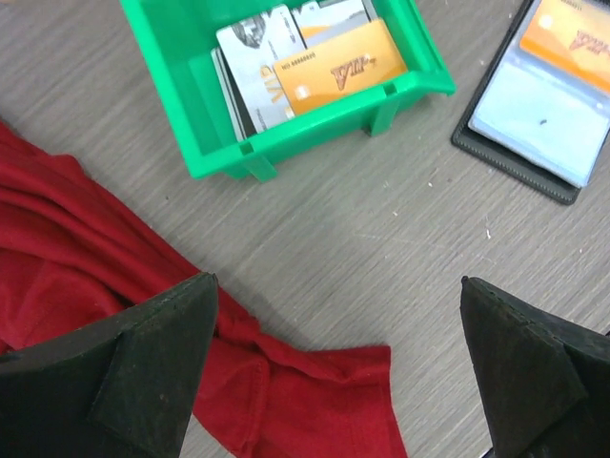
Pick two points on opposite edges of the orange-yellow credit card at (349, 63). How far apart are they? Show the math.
Actual span ≈ 8.5 cm
Edge pixels: (284, 91), (394, 44)
Span in pixels = √((394 − 284)² + (91 − 44)²) = 120 px
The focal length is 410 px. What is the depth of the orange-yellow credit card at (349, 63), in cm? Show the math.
Depth = focal length × actual span / span in pixels = 410 × 8.5 / 120 = 29.0 cm
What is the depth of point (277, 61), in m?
0.286
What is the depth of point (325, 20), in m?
0.292
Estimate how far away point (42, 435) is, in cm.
6.3
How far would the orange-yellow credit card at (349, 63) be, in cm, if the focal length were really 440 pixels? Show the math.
Depth = focal length × actual span / span in pixels = 440 × 8.5 / 120 = 31.2 cm
